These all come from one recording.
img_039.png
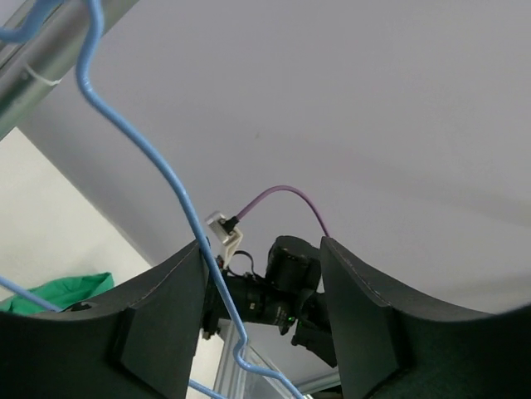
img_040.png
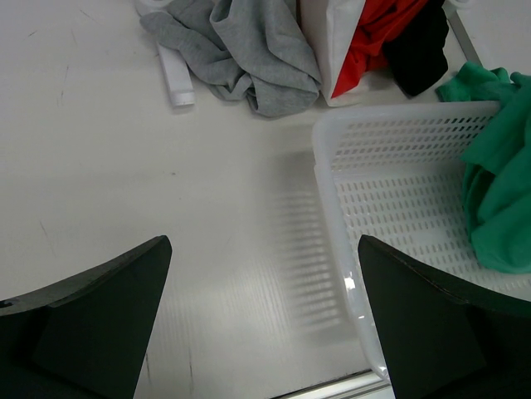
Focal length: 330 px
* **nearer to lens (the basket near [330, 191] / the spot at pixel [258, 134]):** the basket near [330, 191]
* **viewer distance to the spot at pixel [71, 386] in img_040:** 7.7 cm
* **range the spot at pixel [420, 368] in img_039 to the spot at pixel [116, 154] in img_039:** 68.9 cm
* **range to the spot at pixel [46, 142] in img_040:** 37.7 cm
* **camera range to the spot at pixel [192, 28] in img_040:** 42.3 cm
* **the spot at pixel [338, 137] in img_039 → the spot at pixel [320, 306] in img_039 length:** 31.2 cm
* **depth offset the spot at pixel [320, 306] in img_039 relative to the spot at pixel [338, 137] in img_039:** -17.5 cm
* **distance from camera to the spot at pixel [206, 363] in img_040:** 32.9 cm
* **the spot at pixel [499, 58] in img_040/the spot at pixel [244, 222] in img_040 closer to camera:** the spot at pixel [244, 222] in img_040
